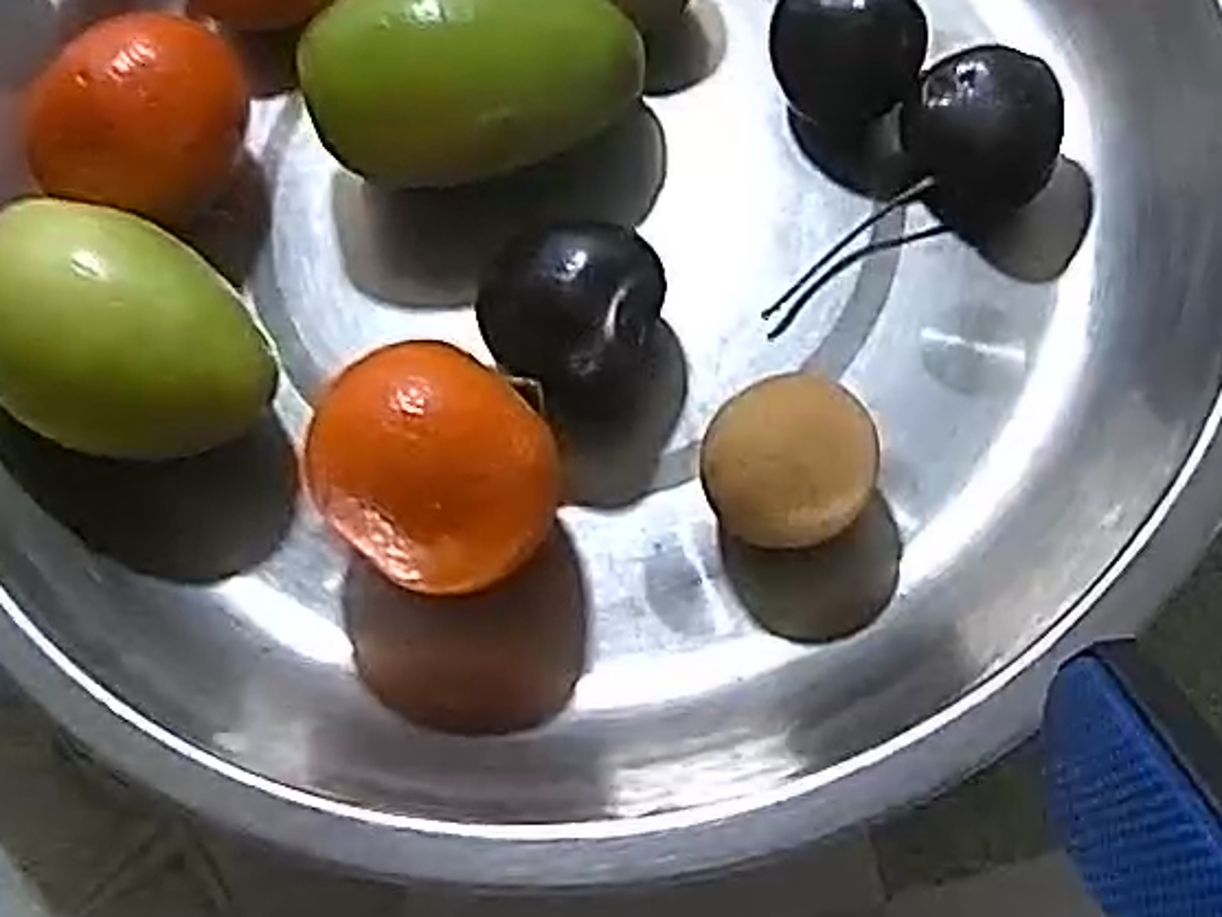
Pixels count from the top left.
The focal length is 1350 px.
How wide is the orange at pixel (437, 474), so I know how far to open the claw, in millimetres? Roughly 36 millimetres.
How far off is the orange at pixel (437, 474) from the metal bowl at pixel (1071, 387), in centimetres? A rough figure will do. Approximately 10 centimetres.
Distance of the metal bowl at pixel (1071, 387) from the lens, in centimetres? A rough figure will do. About 19 centimetres.
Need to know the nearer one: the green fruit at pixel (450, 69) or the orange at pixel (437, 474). Looks like the orange.
